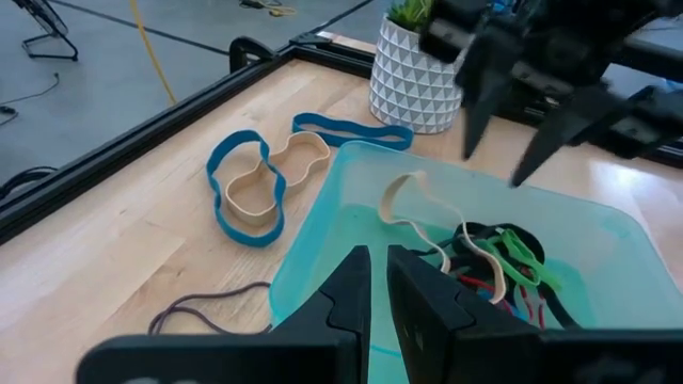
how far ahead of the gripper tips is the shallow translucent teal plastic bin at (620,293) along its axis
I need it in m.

0.142 meters.

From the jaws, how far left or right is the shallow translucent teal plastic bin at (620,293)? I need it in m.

0.217 meters right.

